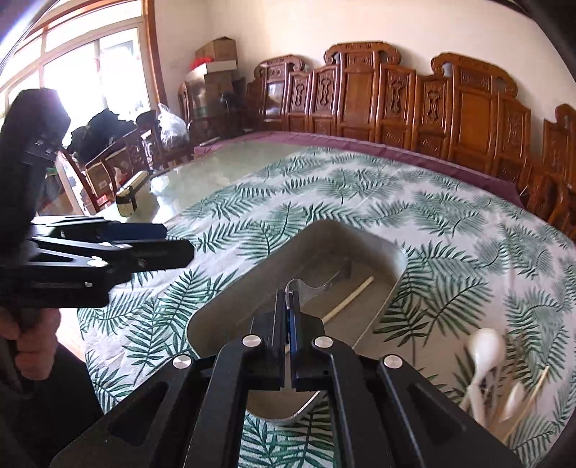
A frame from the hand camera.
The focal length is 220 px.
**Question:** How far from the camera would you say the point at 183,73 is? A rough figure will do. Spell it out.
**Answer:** Fifty-nine inches.

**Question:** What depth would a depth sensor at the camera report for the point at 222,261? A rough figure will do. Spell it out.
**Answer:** Twelve inches.

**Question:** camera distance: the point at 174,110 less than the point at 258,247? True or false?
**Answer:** False.

